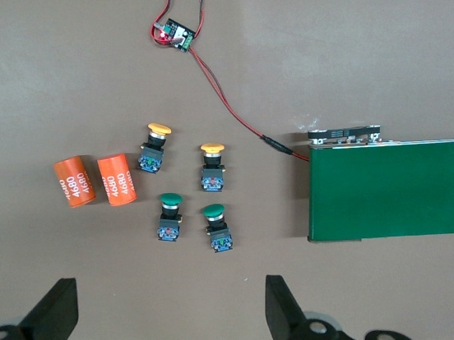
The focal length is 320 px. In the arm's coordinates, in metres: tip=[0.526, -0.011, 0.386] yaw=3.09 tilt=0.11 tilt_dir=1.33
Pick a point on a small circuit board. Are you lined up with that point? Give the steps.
Small circuit board: at (173, 29)
Going straight down, the gripper lands at: (191, 155)
Offset right in the image: about -0.025 m
Offset up in the image: about 0.206 m
Image right, in the arm's axes = (cos(yaw), sin(yaw)) = (cos(3.09), sin(3.09)) = (-0.999, 0.052)
Image up, in the arm's axes = (-sin(yaw), cos(yaw)) = (-0.052, -0.999)
Move = offset right * image right + offset up * image up = -0.025 * (-0.999, 0.052) + 0.206 * (-0.052, -0.999) = (0.014, -0.207) m
Goal = tip + move = (0.526, -0.011) + (0.014, -0.207) = (0.540, -0.218) m
Distance to move = sqrt(0.014^2 + (-0.207)^2) = 0.207 m
Lined up (within 0.02 m)? 0.207 >= 0.02, so no
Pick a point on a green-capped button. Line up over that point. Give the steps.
Green-capped button: at (169, 199)
Going straight down, the gripper lands at: (191, 155)
Offset right in the image: about -0.038 m
Offset up in the image: about -0.071 m
Image right, in the arm's axes = (cos(yaw), sin(yaw)) = (cos(3.09), sin(3.09)) = (-0.999, 0.052)
Image up, in the arm's axes = (-sin(yaw), cos(yaw)) = (-0.052, -0.999)
Move = offset right * image right + offset up * image up = -0.038 * (-0.999, 0.052) + (-0.071) * (-0.052, -0.999) = (0.042, 0.069) m
Goal = tip + move = (0.526, -0.011) + (0.042, 0.069) = (0.568, 0.058) m
Distance to move = sqrt(0.042^2 + 0.069^2) = 0.081 m
Lined up already (within 0.02 m)? 0.081 >= 0.02, so no
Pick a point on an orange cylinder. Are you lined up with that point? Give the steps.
Orange cylinder: at (71, 172)
Going straight down, the gripper lands at: (191, 155)
Offset right in the image: about -0.197 m
Offset up in the image: about -0.018 m
Image right, in the arm's axes = (cos(yaw), sin(yaw)) = (cos(3.09), sin(3.09)) = (-0.999, 0.052)
Image up, in the arm's axes = (-sin(yaw), cos(yaw)) = (-0.052, -0.999)
Move = offset right * image right + offset up * image up = -0.197 * (-0.999, 0.052) + (-0.018) * (-0.052, -0.999) = (0.198, 0.008) m
Goal = tip + move = (0.526, -0.011) + (0.198, 0.008) = (0.724, -0.003) m
Distance to move = sqrt(0.198^2 + 0.008^2) = 0.198 m
Lined up (within 0.02 m)? 0.198 >= 0.02, so no
